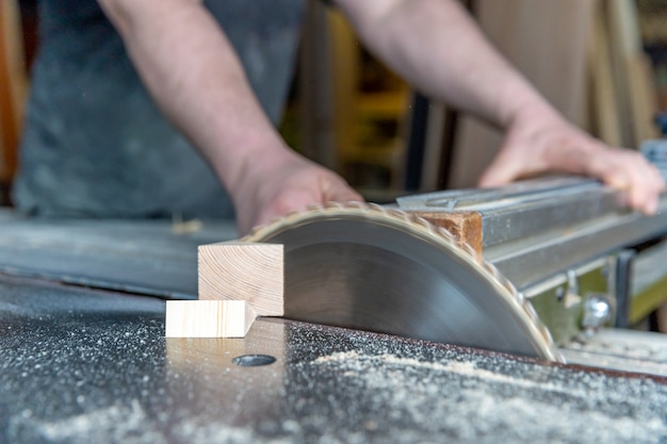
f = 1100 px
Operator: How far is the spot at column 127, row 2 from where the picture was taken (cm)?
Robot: 120.4 cm
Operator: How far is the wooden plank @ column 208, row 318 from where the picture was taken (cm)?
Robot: 85.1 cm
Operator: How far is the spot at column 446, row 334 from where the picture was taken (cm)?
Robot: 87.2 cm
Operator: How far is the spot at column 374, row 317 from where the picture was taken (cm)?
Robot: 89.5 cm
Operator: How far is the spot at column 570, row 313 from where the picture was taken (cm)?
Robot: 108.7 cm
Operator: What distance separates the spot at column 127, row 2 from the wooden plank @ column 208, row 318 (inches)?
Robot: 19.3 in
